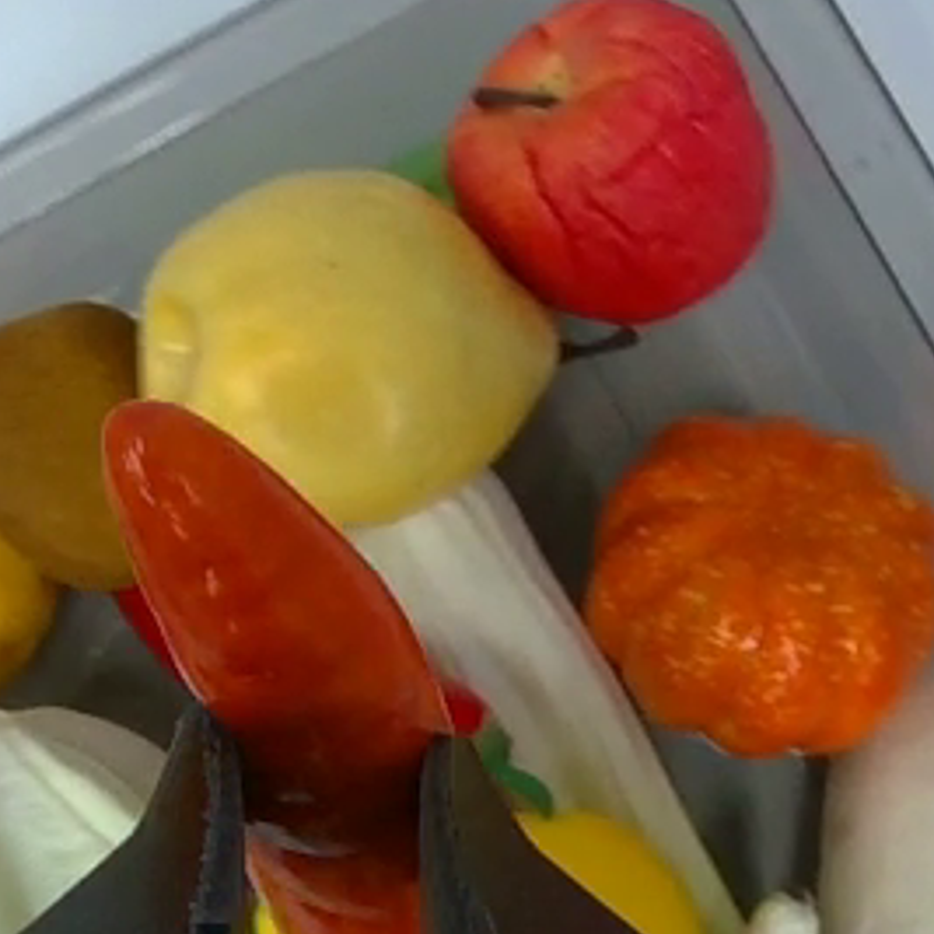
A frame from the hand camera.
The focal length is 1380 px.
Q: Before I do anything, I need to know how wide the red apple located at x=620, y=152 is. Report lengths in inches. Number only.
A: 2.5
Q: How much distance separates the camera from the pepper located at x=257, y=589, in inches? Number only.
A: 5.2
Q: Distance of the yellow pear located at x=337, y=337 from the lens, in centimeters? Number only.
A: 26.1
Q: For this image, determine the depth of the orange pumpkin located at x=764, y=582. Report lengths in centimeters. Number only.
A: 29.3
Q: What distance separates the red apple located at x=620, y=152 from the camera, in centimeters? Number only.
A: 27.2
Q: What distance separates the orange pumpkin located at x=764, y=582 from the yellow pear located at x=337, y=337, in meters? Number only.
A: 0.107
